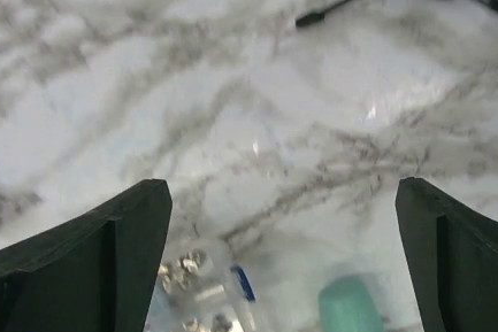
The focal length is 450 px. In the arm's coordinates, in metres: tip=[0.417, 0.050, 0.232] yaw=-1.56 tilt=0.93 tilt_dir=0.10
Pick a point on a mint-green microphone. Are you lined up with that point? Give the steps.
Mint-green microphone: at (352, 326)
Where the gripper would land if it went straight down: (326, 169)
Gap right in the image ≈ 0.019 m
Gap up in the image ≈ -0.113 m
Image right, in the arm's axes = (cos(yaw), sin(yaw)) = (cos(-1.56), sin(-1.56)) = (0.011, -1.000)
Image up, in the arm's axes = (-sin(yaw), cos(yaw)) = (1.000, 0.011)
Move = gap right × image right + gap up × image up = 0.019 × (0.011, -1.000) + (-0.113) × (1.000, 0.011) = (-0.113, -0.020) m
New position = tip + move = (0.417, 0.050) + (-0.113, -0.020) = (0.304, 0.030) m
Distance to move = √((-0.113)² + (-0.020)²) = 0.115 m
Lined up (within 0.02 m)? 0.115 ≥ 0.02, so no
